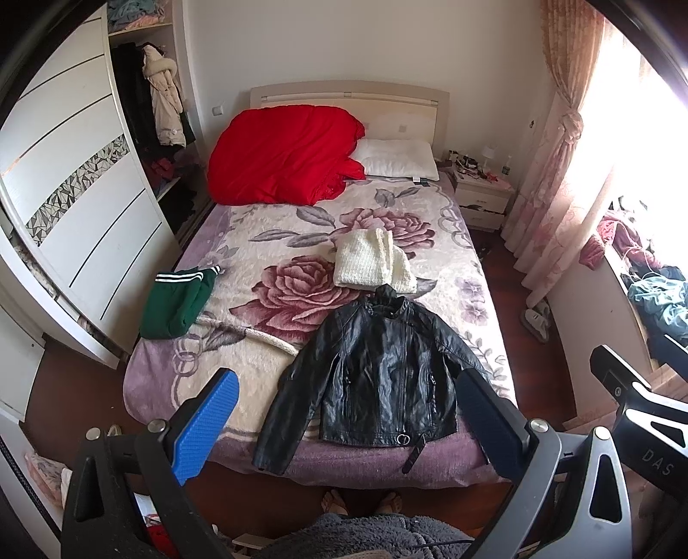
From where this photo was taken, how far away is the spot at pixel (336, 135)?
1.27 meters
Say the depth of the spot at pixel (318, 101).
1.27 meters
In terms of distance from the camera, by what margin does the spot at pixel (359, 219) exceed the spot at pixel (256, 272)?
0.19 meters
